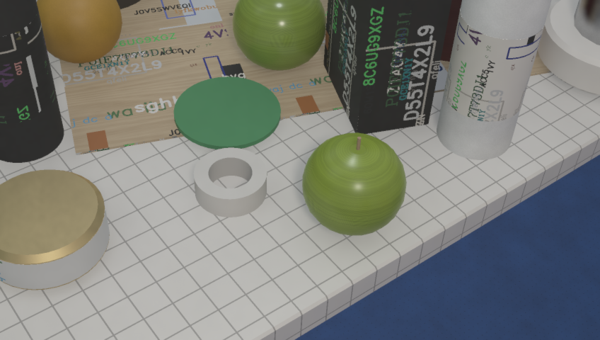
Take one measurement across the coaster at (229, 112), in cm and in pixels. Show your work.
True size ≈ 8.5 cm
Edge pixels: (174, 114), (280, 111)
Size in pixels = √((280 - 174)² + (114 - 111)²) = 106 px
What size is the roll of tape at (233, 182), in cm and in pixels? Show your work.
True size ≈ 5.1 cm
Edge pixels: (194, 182), (266, 182)
Size in pixels = 266 - 194 = 72 px
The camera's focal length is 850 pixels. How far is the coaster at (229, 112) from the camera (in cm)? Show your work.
Distance = focal length × true size / size in pixels = 850 × 8.5 / 106 = 68.2 cm
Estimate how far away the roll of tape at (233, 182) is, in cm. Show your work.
Distance = focal length × true size / size in pixels = 850 × 5.1 / 72 = 60.2 cm
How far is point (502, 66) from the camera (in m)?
0.60
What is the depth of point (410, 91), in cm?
65.7
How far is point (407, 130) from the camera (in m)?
0.69
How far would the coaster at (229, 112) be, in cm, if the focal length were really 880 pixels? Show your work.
Distance = focal length × true size / size in pixels = 880 × 8.5 / 106 = 70.6 cm
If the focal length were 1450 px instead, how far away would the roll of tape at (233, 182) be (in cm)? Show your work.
Distance = focal length × true size / size in pixels = 1450 × 5.1 / 72 = 102.7 cm
